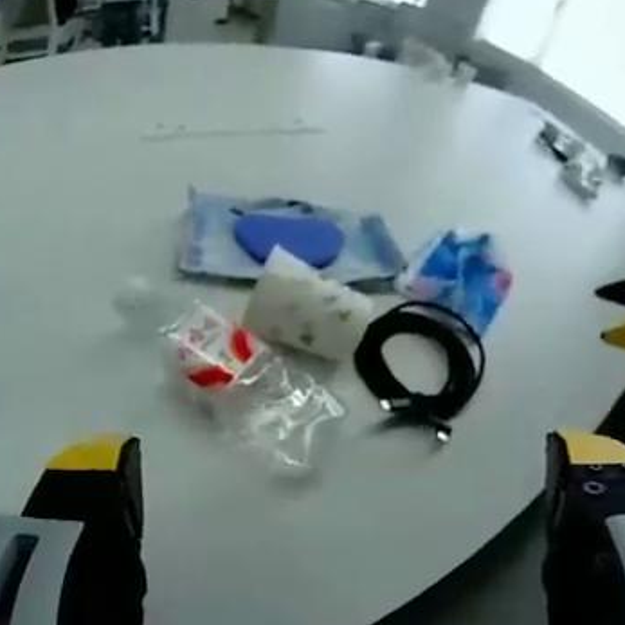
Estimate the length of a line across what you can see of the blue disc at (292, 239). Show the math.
Physical size ~ 10.8 cm
Edge pixels: (234, 237), (342, 242)
Size in pixels = sqrt((342 - 234)**2 + (242 - 237)**2) = 108 px
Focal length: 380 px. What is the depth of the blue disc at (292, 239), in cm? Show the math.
Distance = focal length * physical size / size in pixels = 380 * 10.8 / 108 = 38.0 cm
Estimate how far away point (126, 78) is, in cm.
60.9
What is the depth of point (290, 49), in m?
1.006
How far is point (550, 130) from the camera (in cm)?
120.0
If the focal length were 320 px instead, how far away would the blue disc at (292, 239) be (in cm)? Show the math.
Distance = focal length * physical size / size in pixels = 320 * 10.8 / 108 = 32.0 cm
